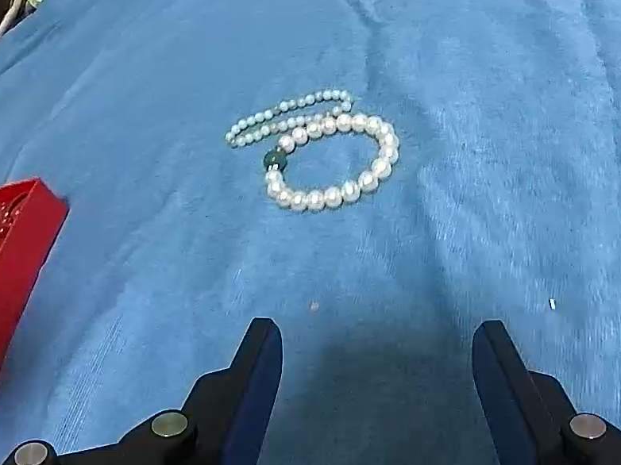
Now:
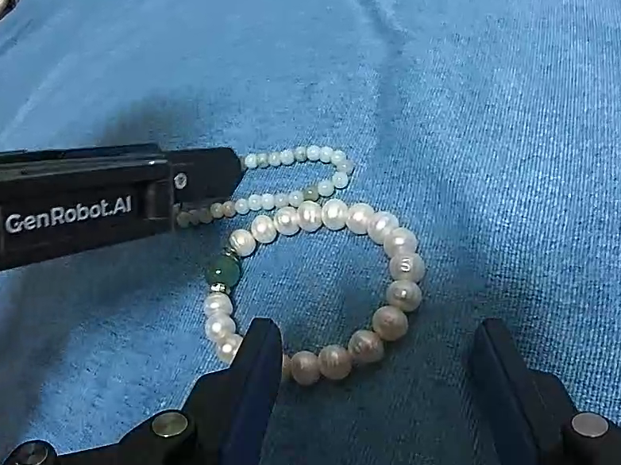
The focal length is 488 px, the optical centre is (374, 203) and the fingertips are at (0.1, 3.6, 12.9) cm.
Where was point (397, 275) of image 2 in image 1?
[384, 147]
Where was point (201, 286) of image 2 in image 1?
[259, 173]
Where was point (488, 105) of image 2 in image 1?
[436, 58]
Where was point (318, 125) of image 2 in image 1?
[328, 79]
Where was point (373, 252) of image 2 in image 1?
[369, 141]
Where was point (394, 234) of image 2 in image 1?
[380, 127]
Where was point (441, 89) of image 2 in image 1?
[406, 52]
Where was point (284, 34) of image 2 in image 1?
[295, 24]
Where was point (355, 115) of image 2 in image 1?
[352, 70]
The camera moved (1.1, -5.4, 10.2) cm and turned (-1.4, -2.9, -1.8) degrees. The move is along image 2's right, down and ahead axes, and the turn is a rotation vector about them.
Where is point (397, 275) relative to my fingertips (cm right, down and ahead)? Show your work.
In image 1: (384, 147)
Lens distortion: small
Without the rotation = (384, 147) rotated by (1.4, 2.9, 1.8) degrees = (411, 135)
Parallax in y = 135 − 275 = -140 px
Pixels from centre = 135 − 203 = -68 px
Depth = (focal length × move down − pixels from centre × move ahead) ÷ parallax = (488 × (-5.4) − (-68) × 10.2) ÷ (-140) = (-2635.2 − (-693.6)) ÷ (-140) = -1941.6 ÷ (-140) = 13.9 cm
Right of the camera = (x − centre x) × depth ÷ focal length = (397 − 374) × 13.9 ÷ 488 = 0.7 cm
Down from the camera = (y − centre y) × depth ÷ focal length = (275 − 203) × 13.9 ÷ 488 = 2.1 cm
From the fingertips = (right, down, depth) − fingertips = (0.7, 2.1, 13.9) − (0.1, 3.6, 12.9) = (0.6, -1.5, 1.0) cm
If I closed now, would that point be between the fingertips? maybe
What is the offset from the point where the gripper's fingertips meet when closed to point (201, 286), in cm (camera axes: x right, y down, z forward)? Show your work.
In image 1: (259, 173)
Lens distortion: small
Without the rotation = (259, 173) rotated by (1.4, 2.9, 1.8) degrees = (286, 158)
Parallax in y = 158 − 286 = -128 px
Pixels from centre = 158 − 203 = -45 px
Depth = (focal length × move down − pixels from centre × move ahead) ÷ parallax = (488 × (-5.4) − (-45) × 10.2) ÷ (-128) = (-2635.2 − (-459)) ÷ (-128) = -2176.2 ÷ (-128) = 17.0 cm
Right of the camera ≈ -6.4 cm
Down from the camera ≈ 3.0 cm
From the fingertips = (right, down, depth) − fingertips = (-6.4, 3.0, 17.0) − (0.1, 3.6, 12.9) = (-6.5, -0.6, 4.1) cm
If I closed now, would that point be between the fingertips? no
